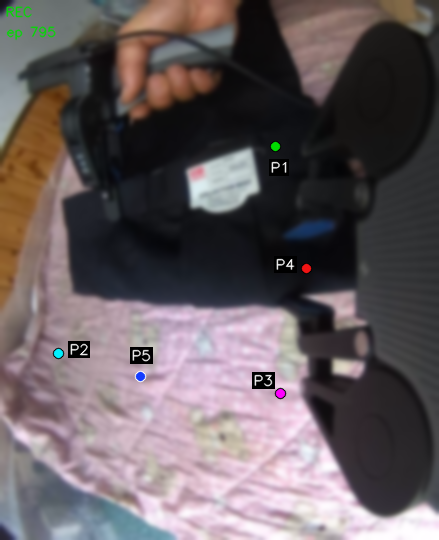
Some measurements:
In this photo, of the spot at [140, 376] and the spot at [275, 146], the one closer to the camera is the spot at [275, 146].
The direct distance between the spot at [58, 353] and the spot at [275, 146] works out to 19.4 inches.
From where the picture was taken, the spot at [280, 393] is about 6.5 inches away.
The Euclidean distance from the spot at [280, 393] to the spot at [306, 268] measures 3.7 inches.
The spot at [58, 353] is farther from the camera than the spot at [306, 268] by 9.4 inches.
